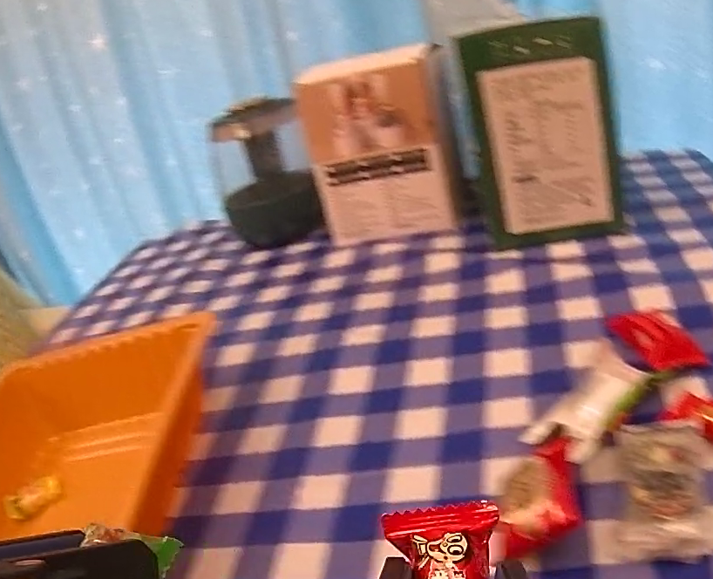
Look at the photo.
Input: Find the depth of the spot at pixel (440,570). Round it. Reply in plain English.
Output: 5in.
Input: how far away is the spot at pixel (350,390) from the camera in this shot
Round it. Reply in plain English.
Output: The spot at pixel (350,390) sits about 18in away.
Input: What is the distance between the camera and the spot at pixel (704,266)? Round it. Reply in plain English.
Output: Roughly 19in from the viewpoint.
